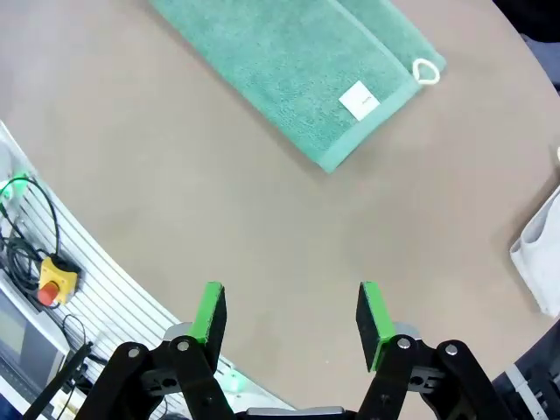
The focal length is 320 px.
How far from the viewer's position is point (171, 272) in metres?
0.392

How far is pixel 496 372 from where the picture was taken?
1.320ft

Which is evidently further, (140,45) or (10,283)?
(10,283)

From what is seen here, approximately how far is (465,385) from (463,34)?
1.221 feet

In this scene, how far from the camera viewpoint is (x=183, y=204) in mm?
366

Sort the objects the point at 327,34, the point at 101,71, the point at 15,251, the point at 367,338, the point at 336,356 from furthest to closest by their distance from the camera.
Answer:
the point at 15,251 → the point at 336,356 → the point at 101,71 → the point at 327,34 → the point at 367,338

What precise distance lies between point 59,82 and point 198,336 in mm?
424

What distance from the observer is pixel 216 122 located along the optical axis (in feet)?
1.107

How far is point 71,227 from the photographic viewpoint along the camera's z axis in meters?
0.550

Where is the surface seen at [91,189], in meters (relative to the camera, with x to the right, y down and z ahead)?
(-0.253, -0.037, 0.371)

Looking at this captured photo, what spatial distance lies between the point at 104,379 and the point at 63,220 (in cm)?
61.0

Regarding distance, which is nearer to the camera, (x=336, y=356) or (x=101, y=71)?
(x=101, y=71)

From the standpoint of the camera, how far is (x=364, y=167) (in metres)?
0.338

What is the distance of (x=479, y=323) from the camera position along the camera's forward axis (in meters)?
0.379

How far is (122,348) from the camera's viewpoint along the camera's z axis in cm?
9.6

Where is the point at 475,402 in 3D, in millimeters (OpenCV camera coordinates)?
(56, 53, 68)

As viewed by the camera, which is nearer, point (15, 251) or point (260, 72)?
point (260, 72)

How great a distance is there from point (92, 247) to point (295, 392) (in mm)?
466

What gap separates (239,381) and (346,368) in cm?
28.7

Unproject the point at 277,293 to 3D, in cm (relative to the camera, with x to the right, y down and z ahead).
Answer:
(-0.4, 9.5, 38.7)

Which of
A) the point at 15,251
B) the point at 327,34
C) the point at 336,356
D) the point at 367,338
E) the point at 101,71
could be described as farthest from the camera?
the point at 15,251

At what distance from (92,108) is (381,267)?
0.416m

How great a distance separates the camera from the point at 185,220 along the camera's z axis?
0.371 meters
